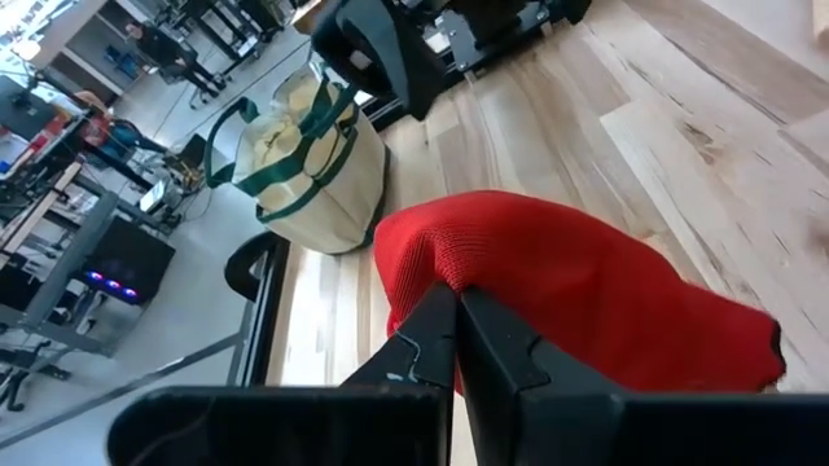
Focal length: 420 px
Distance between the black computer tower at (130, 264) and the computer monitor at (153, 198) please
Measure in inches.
46.7
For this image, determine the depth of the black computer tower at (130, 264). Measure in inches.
119.5
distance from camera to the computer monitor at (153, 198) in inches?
156.8
